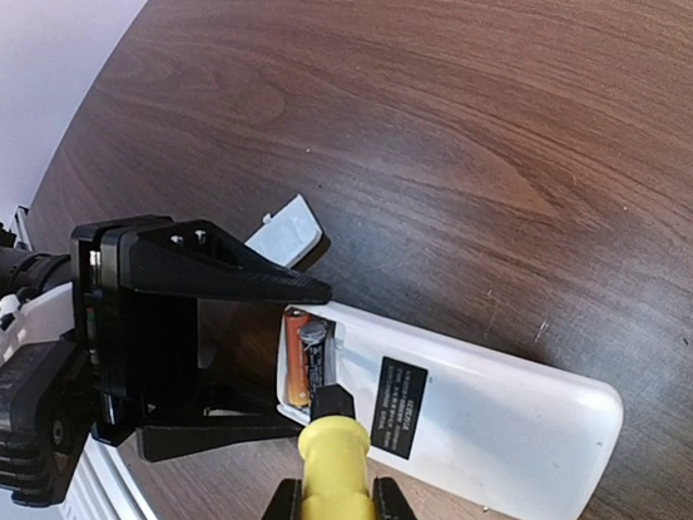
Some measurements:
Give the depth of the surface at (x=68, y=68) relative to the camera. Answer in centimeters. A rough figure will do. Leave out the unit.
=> 49
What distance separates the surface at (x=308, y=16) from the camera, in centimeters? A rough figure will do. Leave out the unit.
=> 28
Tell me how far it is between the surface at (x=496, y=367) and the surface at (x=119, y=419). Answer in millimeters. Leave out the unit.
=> 157
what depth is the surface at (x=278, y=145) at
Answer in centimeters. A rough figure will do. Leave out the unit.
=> 25
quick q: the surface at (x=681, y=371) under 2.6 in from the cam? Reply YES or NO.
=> NO.
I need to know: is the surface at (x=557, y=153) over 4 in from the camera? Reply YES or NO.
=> YES.
